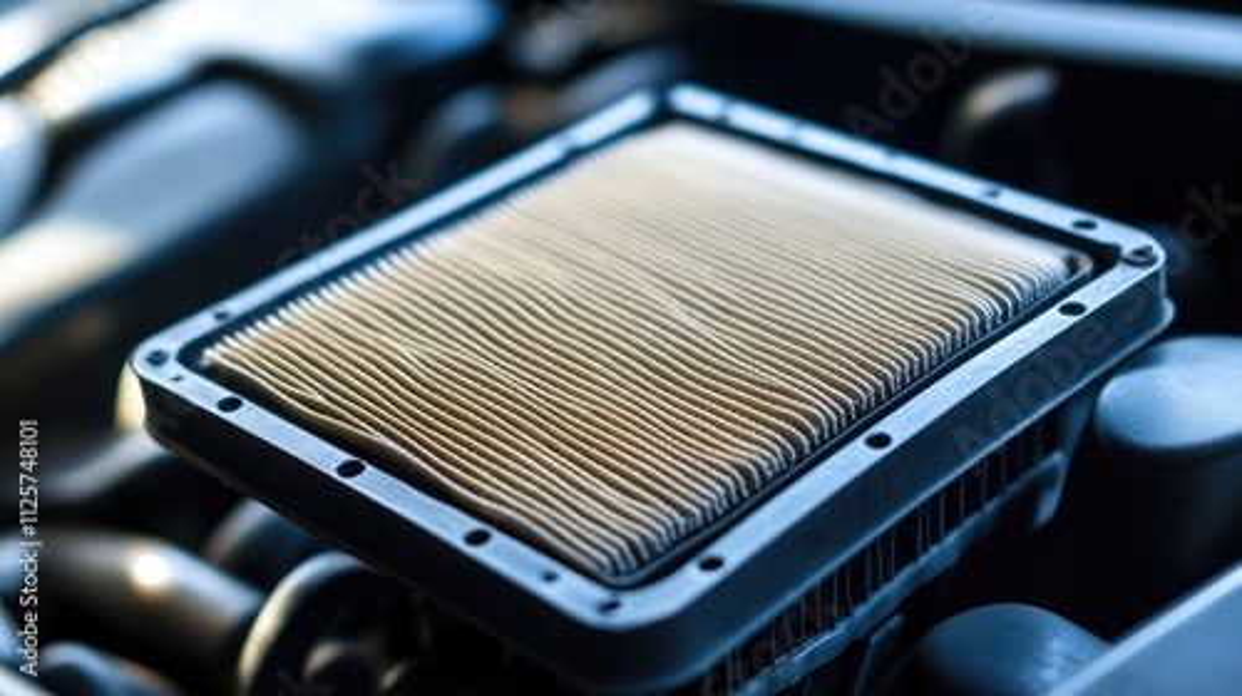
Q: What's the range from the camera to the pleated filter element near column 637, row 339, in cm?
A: 86.8
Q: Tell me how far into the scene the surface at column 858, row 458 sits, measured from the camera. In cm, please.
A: 80.0
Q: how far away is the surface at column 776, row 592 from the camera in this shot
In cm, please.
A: 77.9
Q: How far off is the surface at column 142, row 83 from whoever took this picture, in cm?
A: 113.7
